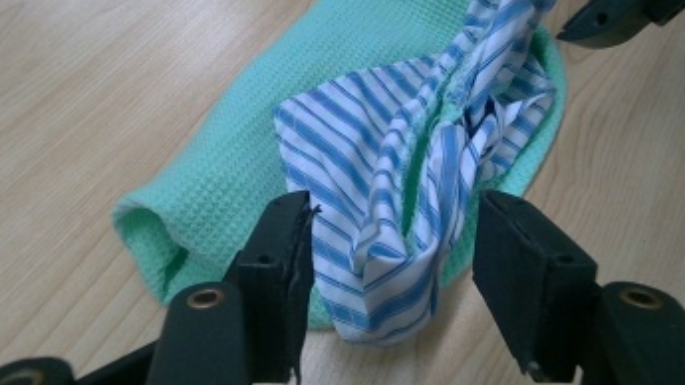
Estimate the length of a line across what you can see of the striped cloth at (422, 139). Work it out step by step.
Real size: about 7.2 cm
Edge pixels: (322, 83), (488, 177)
Apparent size = sqrt((488 - 322)^2 + (177 - 83)^2) = 191 px
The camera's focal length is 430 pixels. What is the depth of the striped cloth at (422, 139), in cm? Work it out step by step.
Distance = focal length * real size / apparent size = 430 * 7.2 / 191 = 16.2 cm
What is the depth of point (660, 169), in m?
0.159
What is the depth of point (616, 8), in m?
0.124
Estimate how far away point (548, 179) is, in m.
0.162
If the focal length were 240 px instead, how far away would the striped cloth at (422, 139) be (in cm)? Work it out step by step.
Distance = focal length * real size / apparent size = 240 * 7.2 / 191 = 9.0 cm
